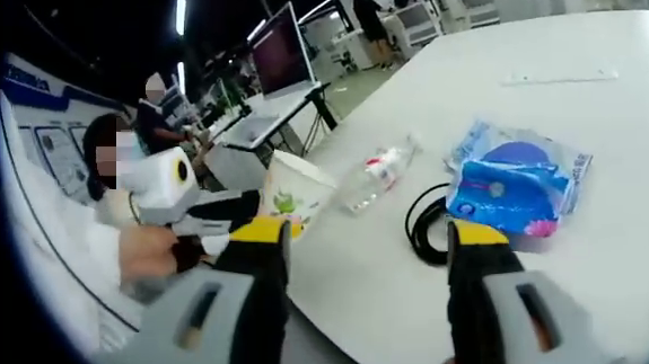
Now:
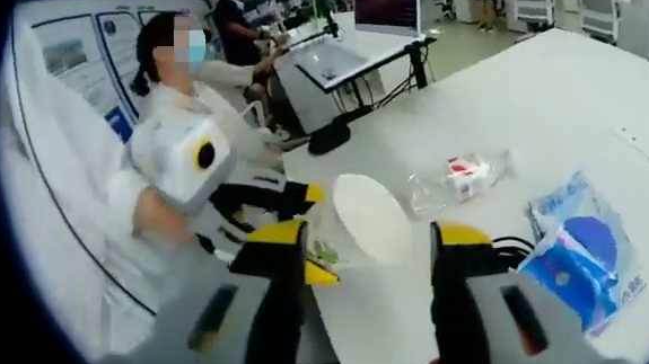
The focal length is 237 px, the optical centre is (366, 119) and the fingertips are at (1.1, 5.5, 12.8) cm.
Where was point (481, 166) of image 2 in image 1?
[389, 152]
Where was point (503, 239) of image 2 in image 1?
[428, 191]
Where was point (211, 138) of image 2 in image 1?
[183, 157]
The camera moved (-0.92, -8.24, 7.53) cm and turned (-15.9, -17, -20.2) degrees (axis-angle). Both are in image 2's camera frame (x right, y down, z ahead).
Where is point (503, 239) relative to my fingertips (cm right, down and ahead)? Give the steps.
Match in image 1: (428, 191)
Lens distortion: too large to triangulate
Depth by eye ≈ 20.8 cm
Right of the camera ≈ 15.5 cm
Down from the camera ≈ 13.5 cm
Offset = (right, down, depth) - fingertips = (15.5, 13.5, 20.8) - (1.1, 5.5, 12.8) = (14.4, 8.0, 8.0) cm
Between the fingers? no
